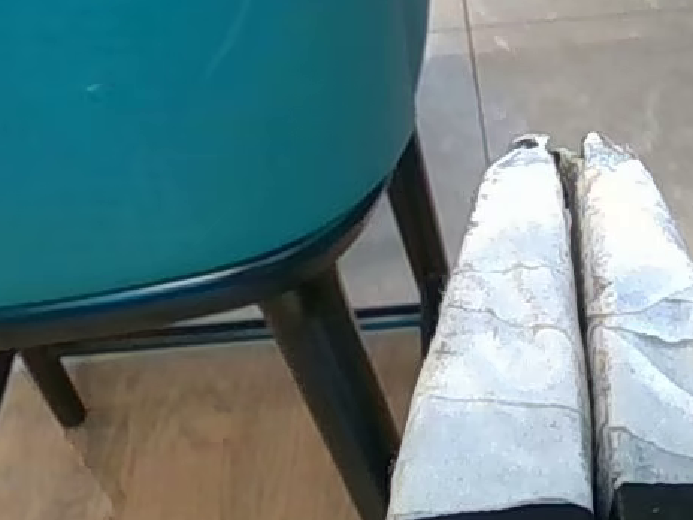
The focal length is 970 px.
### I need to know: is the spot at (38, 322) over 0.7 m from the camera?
No

